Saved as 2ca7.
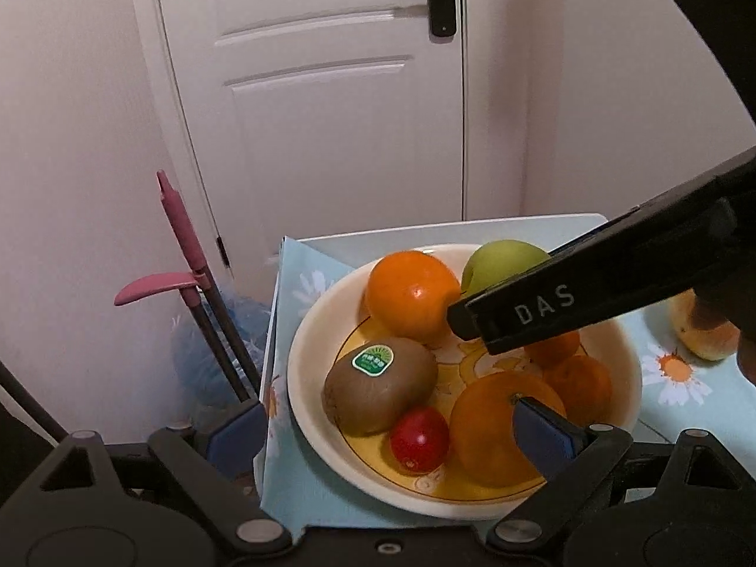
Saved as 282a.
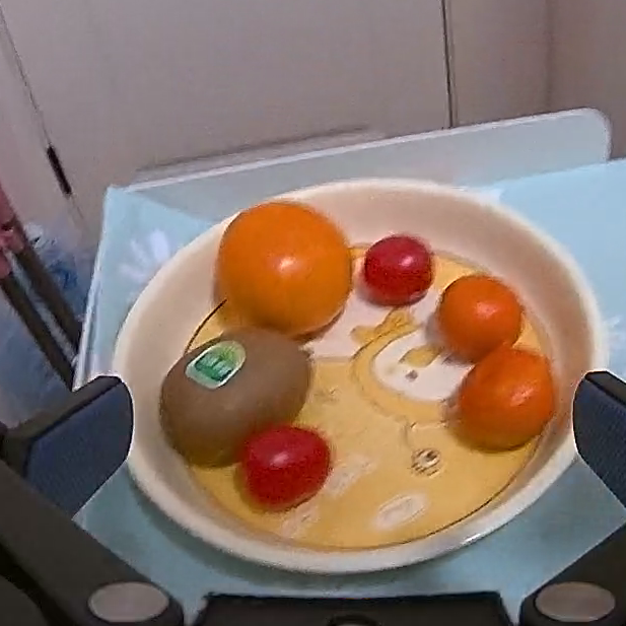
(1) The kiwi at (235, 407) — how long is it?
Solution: My estimate is 65 millimeters.
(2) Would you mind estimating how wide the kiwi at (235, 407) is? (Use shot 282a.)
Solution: Best guess: 41 millimeters.
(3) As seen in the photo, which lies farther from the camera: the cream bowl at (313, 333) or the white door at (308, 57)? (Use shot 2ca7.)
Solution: the white door
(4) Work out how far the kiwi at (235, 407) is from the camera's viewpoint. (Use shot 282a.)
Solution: 274 millimeters.
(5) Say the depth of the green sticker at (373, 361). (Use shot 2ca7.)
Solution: Depth: 222 millimeters.
